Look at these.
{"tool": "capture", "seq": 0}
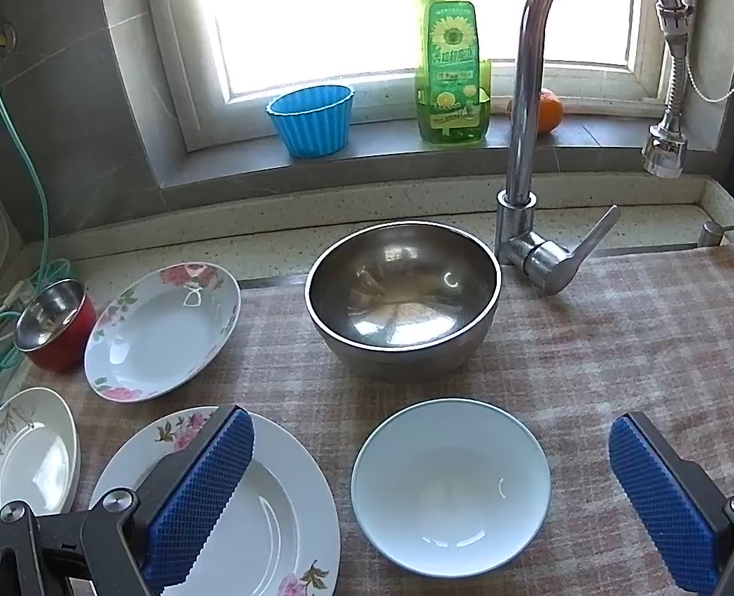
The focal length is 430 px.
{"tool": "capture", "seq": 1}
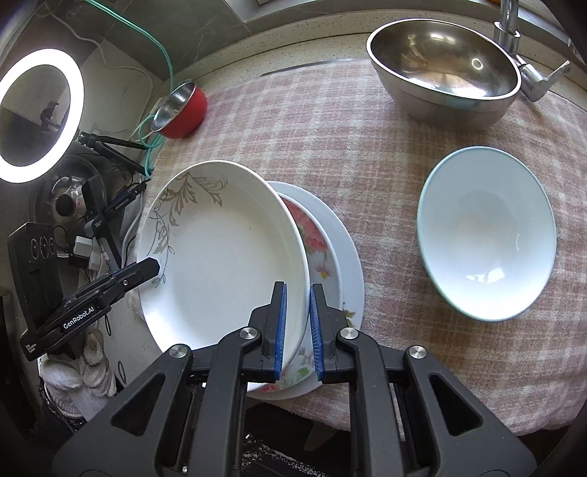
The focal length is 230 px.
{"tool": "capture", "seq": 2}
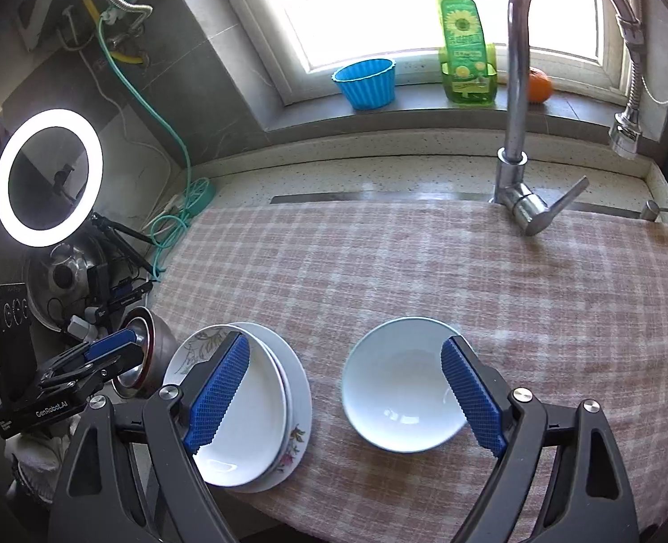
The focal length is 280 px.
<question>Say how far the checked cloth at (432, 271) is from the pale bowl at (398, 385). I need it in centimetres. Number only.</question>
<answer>13.3</answer>
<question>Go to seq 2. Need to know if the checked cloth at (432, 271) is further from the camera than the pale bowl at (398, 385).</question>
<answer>yes</answer>
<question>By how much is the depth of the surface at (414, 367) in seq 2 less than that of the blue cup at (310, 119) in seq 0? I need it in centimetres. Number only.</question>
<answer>24.9</answer>
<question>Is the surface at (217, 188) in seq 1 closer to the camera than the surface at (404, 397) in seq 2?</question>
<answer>yes</answer>
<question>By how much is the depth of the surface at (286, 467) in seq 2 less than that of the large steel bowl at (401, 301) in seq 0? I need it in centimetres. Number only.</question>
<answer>13.6</answer>
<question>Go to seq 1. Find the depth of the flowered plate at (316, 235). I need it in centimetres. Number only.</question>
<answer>16.0</answer>
